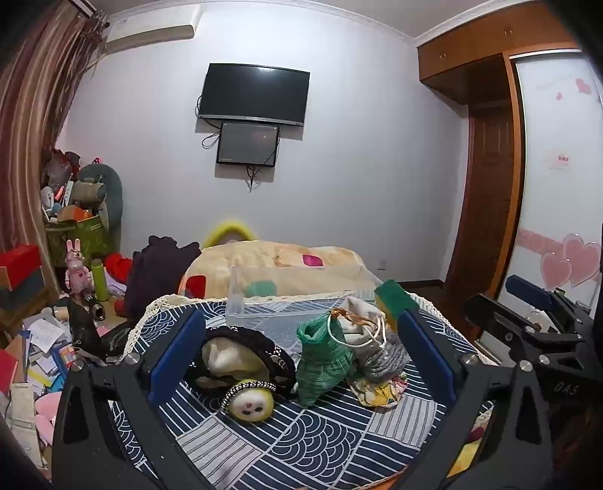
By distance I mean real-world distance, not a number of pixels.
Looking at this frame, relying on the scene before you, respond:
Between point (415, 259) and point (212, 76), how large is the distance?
236.9cm

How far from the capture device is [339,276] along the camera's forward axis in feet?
1.534

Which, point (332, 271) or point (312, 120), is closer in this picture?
point (332, 271)

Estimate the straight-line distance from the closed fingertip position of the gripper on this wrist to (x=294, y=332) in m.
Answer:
0.181

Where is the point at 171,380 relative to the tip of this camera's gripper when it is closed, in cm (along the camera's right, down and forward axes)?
(-5.2, 1.9, -6.1)

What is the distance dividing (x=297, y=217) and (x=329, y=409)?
1552 millimetres

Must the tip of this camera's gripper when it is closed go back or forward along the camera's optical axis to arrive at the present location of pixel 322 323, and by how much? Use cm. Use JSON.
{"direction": "forward", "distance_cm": 9.5}

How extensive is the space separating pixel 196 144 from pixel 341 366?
1.633 metres

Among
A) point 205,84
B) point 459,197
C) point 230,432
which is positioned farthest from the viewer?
point 459,197

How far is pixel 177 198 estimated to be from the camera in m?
1.465

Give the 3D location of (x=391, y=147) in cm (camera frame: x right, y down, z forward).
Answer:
(74.2, -80.9, 172.1)

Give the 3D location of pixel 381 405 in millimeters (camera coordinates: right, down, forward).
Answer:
(89, 180, 202)

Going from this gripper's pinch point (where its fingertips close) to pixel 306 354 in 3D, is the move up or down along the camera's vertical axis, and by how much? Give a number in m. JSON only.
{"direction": "down", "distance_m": 0.083}

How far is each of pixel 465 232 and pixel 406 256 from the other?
717mm

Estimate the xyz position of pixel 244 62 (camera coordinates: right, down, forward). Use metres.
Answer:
(-0.424, -1.336, 1.277)

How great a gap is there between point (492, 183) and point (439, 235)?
800 mm

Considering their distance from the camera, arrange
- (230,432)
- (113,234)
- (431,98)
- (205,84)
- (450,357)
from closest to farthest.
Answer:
1. (450,357)
2. (230,432)
3. (205,84)
4. (113,234)
5. (431,98)

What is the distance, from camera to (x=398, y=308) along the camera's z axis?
0.871 ft

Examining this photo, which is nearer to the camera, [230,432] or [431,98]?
[230,432]

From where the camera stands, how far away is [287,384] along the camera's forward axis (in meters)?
0.222

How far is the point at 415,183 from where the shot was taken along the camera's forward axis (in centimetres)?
187.2

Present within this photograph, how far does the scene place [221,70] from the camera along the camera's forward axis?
1.211m

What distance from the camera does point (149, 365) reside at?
0.062 m

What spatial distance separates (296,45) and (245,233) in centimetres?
154.5

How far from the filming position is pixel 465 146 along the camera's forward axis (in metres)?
1.847

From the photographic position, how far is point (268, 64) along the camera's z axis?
1.325 metres
